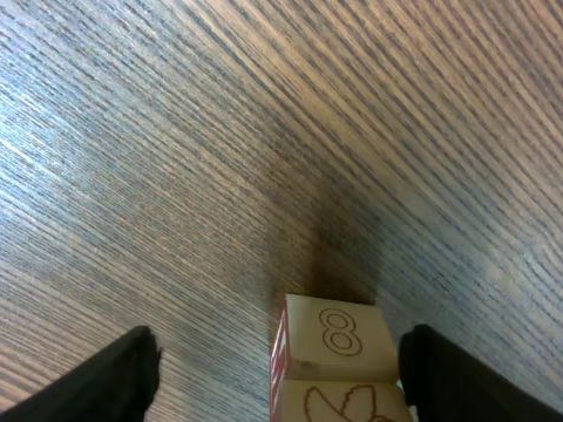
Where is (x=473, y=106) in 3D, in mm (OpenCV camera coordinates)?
(51, -28, 100)

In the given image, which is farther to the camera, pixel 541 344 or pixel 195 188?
pixel 541 344

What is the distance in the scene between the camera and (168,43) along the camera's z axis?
9.2 centimetres

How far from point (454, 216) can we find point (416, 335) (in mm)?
41

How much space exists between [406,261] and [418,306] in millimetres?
18

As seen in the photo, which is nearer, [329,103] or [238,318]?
[329,103]

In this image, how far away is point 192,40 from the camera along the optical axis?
0.09 meters

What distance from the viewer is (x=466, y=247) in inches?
4.61

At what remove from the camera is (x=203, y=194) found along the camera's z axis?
0.352ft

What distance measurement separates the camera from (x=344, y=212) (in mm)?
111

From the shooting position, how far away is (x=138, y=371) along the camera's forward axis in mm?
87

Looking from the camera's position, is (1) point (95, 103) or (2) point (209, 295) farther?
(2) point (209, 295)

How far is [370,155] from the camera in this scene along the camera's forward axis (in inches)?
4.11

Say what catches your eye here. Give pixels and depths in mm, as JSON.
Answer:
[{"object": "tower", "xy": [337, 352], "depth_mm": 101}]

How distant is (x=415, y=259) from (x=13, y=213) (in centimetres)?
12.0

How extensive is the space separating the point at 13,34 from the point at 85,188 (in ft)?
0.13

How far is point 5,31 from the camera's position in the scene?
0.09 meters

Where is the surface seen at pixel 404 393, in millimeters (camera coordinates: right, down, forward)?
(31, 46, 96)
